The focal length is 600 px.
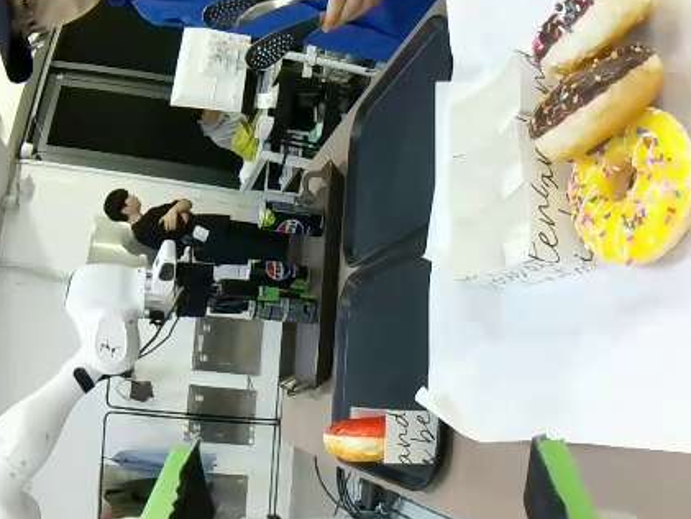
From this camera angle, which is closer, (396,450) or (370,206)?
(396,450)

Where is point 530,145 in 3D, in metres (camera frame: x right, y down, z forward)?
(0.114, -0.071, 0.354)

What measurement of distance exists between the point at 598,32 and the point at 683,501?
0.866ft

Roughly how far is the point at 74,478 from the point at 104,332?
2.79 metres

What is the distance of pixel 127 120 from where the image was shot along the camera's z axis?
11.097ft

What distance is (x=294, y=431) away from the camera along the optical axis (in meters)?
1.06

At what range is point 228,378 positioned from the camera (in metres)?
3.40

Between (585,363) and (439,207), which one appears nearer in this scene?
(585,363)

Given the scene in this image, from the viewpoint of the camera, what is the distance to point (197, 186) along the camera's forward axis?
137.40 inches

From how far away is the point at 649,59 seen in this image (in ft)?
0.90

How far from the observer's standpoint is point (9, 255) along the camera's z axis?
3.14 m

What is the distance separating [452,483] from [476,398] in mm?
137

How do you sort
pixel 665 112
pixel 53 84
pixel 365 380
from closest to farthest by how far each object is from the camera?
pixel 665 112 → pixel 365 380 → pixel 53 84

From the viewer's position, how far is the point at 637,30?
1.026 ft

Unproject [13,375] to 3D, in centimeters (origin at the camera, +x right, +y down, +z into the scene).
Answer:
(-193.2, 65.6, 308.1)

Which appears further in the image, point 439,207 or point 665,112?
point 439,207

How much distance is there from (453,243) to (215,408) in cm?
318.5

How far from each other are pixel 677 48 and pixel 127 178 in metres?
3.44

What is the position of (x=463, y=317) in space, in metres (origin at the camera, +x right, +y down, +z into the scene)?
(0.090, 0.044, 0.448)

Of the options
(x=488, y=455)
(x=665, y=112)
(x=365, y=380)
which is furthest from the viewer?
(x=365, y=380)

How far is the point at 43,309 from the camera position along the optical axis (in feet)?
10.38

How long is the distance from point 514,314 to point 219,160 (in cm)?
329.9

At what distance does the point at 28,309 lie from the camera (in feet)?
10.31
